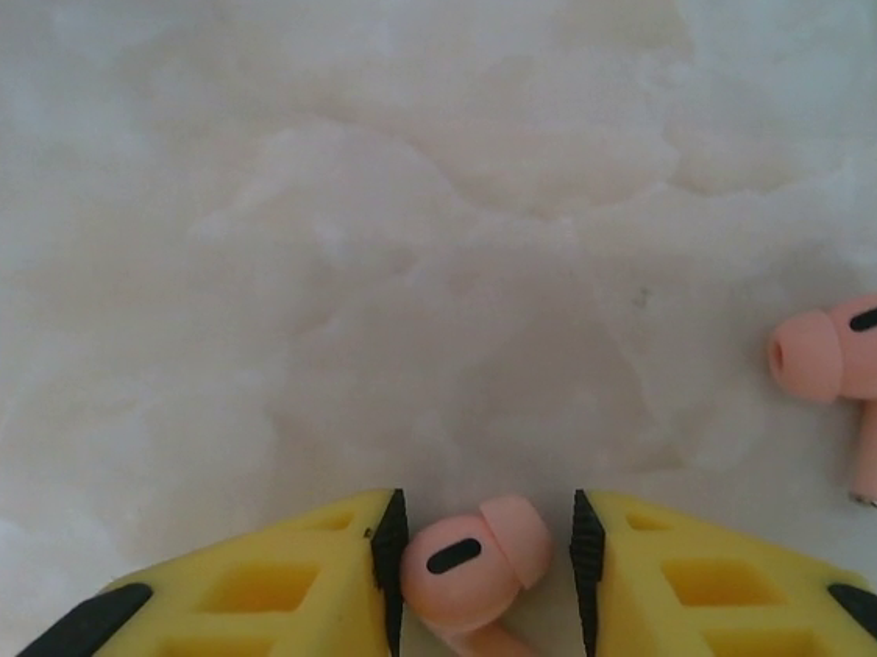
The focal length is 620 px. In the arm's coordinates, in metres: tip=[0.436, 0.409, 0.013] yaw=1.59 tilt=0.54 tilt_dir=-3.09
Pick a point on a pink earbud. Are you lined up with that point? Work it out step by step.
Pink earbud: pixel (468, 564)
Spot straight below the gripper: (492, 521)
Error right in the image ≈ -0.003 m
Error up in the image ≈ -0.003 m
Image right, in the arm's axes = (cos(yaw), sin(yaw)) = (cos(1.59), sin(1.59)) = (-0.019, 1.000)
Image up, in the arm's axes = (-sin(yaw), cos(yaw)) = (-1.000, -0.019)
Move = error right × image right + error up × image up = -0.003 × (-0.019, 1.000) + (-0.003) × (-1.000, -0.019) = (0.003, -0.003) m
Goal = tip + move = (0.436, 0.409) + (0.003, -0.003) = (0.439, 0.406) m
Distance to move = √(0.003² + (-0.003)²) = 0.004 m
Lined up (within 0.02 m)? 0.004 < 0.02, so yes
